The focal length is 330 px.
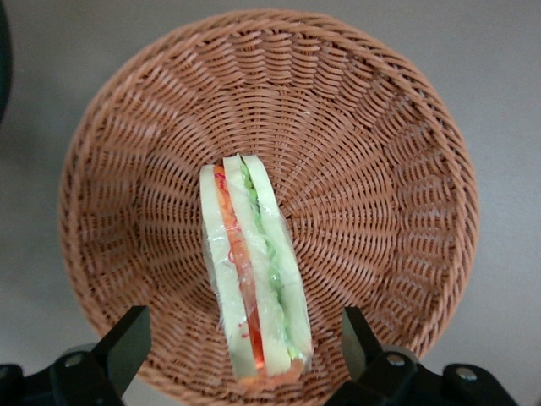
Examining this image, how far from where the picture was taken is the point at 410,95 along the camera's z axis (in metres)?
0.212

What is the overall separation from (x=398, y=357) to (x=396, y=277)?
171 millimetres

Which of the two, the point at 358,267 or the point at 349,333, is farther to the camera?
the point at 358,267

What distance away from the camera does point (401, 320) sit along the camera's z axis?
0.814 ft

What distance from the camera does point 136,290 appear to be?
0.266 metres

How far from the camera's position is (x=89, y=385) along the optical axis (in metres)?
0.092

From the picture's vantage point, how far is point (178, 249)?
27.6 centimetres

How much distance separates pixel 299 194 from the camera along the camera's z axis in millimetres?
263

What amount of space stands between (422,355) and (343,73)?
20.9 centimetres

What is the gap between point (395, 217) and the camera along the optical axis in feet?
0.875

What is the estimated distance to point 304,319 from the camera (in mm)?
179

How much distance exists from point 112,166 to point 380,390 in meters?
0.231

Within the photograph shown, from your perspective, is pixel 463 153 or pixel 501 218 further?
pixel 501 218

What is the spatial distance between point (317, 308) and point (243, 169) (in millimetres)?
134

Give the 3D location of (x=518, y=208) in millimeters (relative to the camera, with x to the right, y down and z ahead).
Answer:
(209, 1, 277)

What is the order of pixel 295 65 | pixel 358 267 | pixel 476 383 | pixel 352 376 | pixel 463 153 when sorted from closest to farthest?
pixel 476 383
pixel 352 376
pixel 463 153
pixel 295 65
pixel 358 267

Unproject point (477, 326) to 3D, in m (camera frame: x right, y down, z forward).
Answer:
(0.183, 0.106, 0.291)

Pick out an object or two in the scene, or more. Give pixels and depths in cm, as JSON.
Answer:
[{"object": "basket", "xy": [380, 169], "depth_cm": 25.9}, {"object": "sandwich", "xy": [254, 279], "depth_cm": 19.0}]
